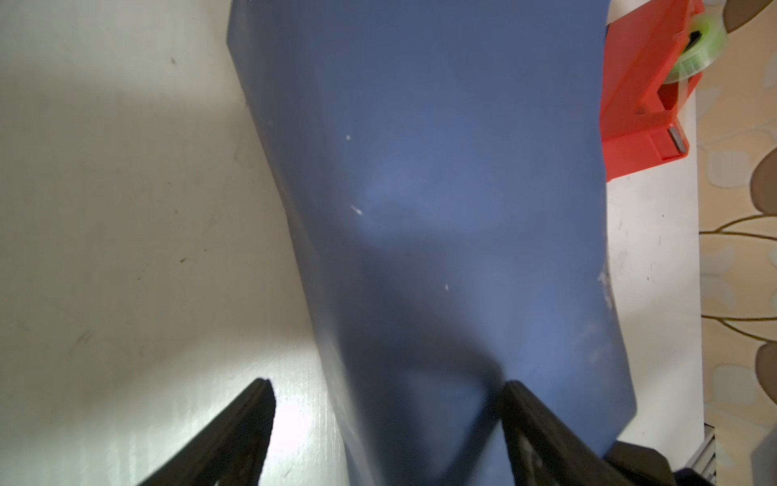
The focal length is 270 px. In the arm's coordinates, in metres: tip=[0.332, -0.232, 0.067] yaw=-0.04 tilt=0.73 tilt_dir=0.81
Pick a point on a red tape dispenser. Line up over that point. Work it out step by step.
Red tape dispenser: pixel (647, 96)
Spot straight below the gripper: (335, 356)
Offset right in the image ≈ 0.245 m
Offset up in the image ≈ 0.170 m
Image right, in the arm's axes = (cos(yaw), sin(yaw)) = (cos(-0.04), sin(-0.04)) = (0.999, -0.040)
Image up, in the arm's axes = (-sin(yaw), cos(yaw)) = (0.040, 0.999)
Move = offset right * image right + offset up * image up = 0.245 * (0.999, -0.040) + 0.170 * (0.040, 0.999) = (0.252, 0.160) m
Goal = tip + move = (0.332, -0.232) + (0.252, 0.160) = (0.584, -0.072) m
Length of the move = sqrt(0.252^2 + 0.160^2) = 0.299 m
Already lined up (within 0.02 m)? 0.299 >= 0.02, so no
